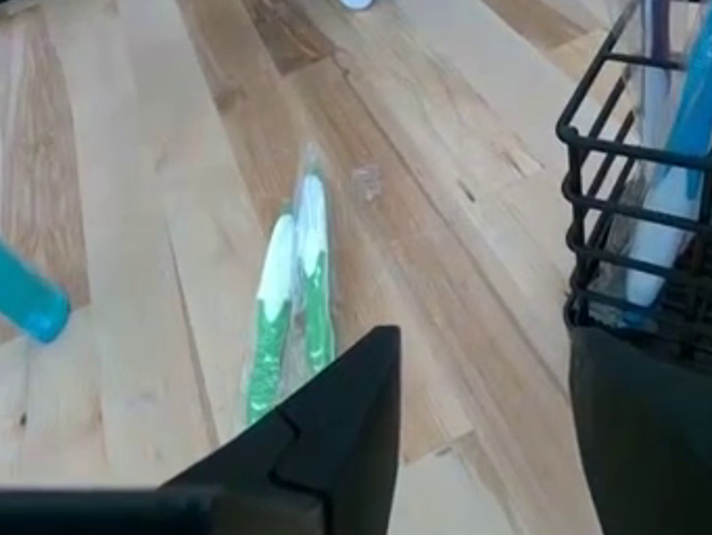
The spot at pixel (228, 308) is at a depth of 30.8 centimeters.
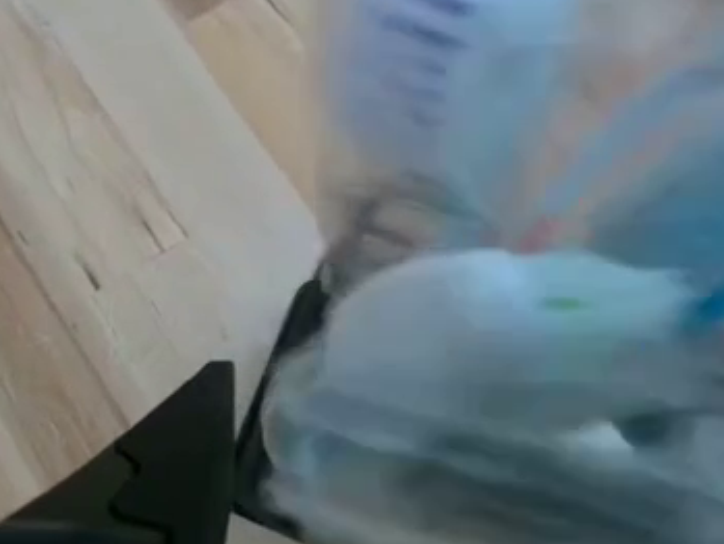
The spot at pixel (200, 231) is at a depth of 24.1 centimeters.
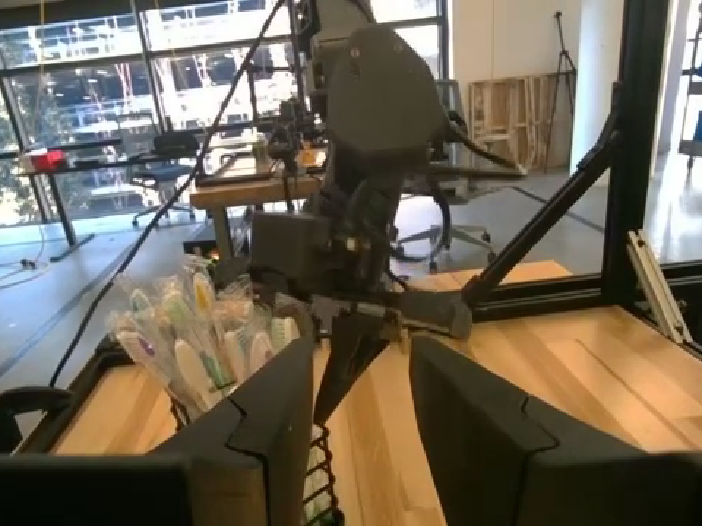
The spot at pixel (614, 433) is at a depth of 45.0 centimeters.
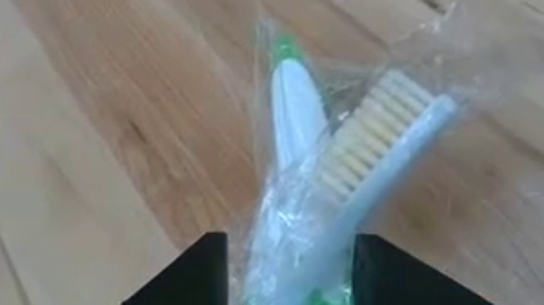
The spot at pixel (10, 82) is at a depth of 20.8 centimeters.
